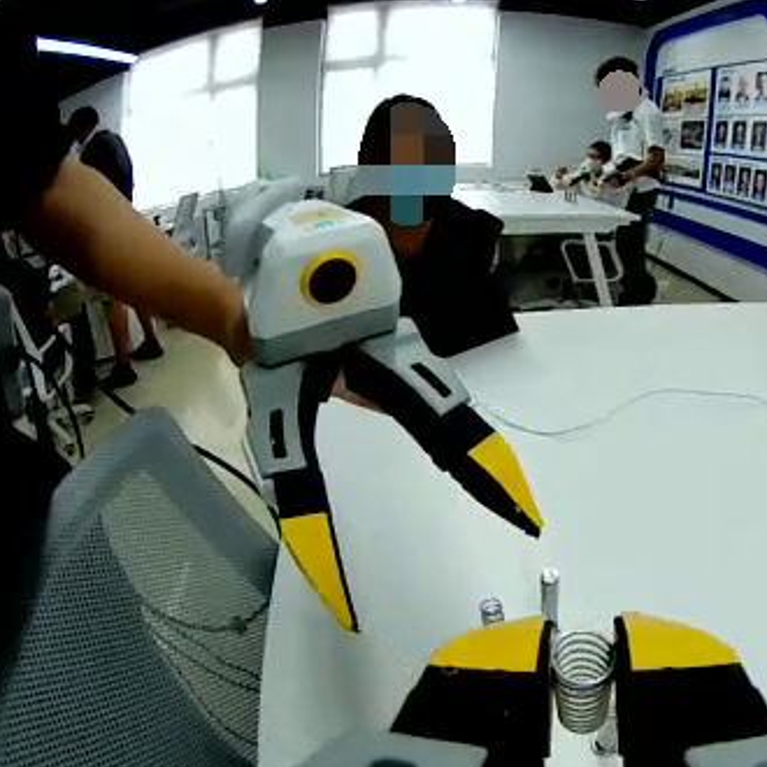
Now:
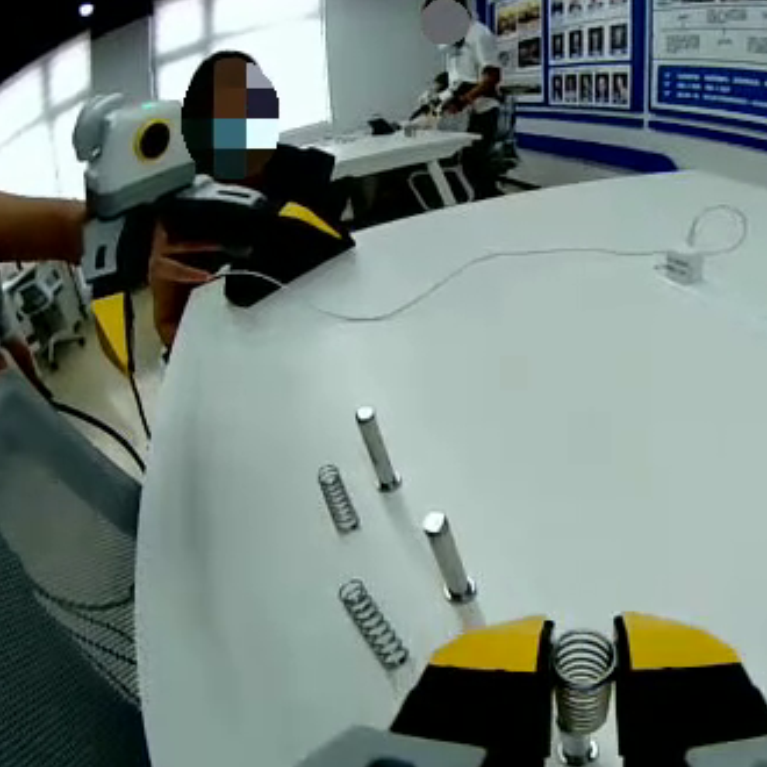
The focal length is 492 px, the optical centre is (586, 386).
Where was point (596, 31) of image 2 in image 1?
[760, 125]
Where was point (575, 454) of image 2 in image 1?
[724, 632]
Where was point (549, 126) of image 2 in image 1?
[704, 214]
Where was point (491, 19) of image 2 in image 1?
[658, 94]
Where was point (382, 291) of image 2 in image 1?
[549, 401]
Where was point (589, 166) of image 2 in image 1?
[738, 262]
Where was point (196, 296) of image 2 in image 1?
hidden
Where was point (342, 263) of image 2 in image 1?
[506, 351]
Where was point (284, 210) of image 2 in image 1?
moved
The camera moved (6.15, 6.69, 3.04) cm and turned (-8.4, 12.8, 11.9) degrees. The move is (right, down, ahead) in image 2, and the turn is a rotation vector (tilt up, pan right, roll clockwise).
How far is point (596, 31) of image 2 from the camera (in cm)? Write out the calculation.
Same point in image 1: (760, 125)
Lens distortion: too large to triangulate
Estimated depth ≈ 267.0 cm
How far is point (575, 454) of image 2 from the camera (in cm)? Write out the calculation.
Same point in image 1: (724, 632)
Lens distortion: too large to triangulate
Estimated depth ≈ 31.9 cm
